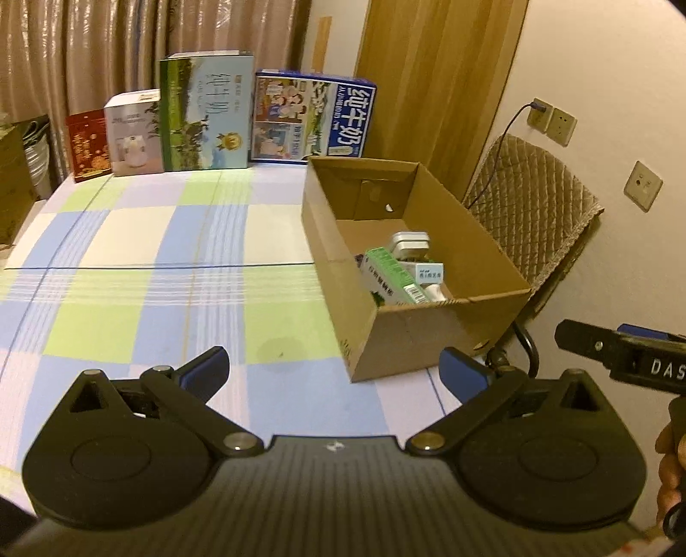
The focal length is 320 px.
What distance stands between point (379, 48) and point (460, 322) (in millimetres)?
714

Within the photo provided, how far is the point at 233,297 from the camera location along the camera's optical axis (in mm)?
430

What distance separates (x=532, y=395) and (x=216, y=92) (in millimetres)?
705

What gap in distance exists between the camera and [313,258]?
0.504 metres

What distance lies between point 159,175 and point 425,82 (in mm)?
737

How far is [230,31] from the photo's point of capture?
1.103m

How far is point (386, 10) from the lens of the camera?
0.598 metres

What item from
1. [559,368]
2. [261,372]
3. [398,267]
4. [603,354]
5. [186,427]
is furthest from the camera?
[559,368]

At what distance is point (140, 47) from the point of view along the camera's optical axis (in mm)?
994

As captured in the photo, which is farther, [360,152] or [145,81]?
[145,81]

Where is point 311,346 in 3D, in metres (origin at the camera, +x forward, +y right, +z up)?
(0.393, -0.030, -0.093)

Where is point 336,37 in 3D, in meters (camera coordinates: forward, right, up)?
(0.819, 0.006, 0.744)

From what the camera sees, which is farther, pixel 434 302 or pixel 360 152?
pixel 360 152

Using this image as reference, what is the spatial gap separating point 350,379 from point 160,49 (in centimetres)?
158.0

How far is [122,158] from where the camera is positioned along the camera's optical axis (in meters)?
0.587

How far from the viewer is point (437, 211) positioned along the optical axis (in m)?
0.524

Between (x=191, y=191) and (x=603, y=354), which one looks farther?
(x=191, y=191)

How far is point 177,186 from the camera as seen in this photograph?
24.23 inches

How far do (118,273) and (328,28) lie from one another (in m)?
1.013

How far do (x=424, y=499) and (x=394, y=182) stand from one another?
0.577 metres

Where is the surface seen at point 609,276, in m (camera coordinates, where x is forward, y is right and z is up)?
(0.570, 0.667, -0.010)

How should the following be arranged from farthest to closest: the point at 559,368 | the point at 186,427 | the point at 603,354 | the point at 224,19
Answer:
1. the point at 224,19
2. the point at 559,368
3. the point at 603,354
4. the point at 186,427

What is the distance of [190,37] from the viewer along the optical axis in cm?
108.6
